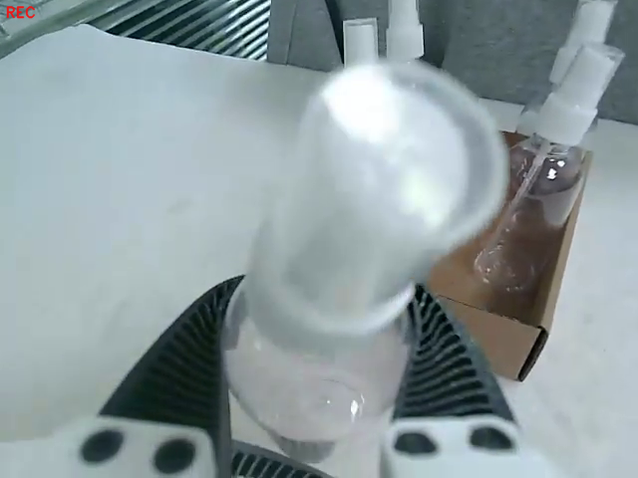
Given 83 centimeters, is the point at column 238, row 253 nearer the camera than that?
Yes
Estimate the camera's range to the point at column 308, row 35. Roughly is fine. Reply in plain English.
Estimated at 55 centimeters.
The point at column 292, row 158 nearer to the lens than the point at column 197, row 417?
No
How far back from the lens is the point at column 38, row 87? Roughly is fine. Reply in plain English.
The point at column 38, row 87 sits about 55 centimeters away.
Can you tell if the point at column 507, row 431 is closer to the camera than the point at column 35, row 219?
Yes
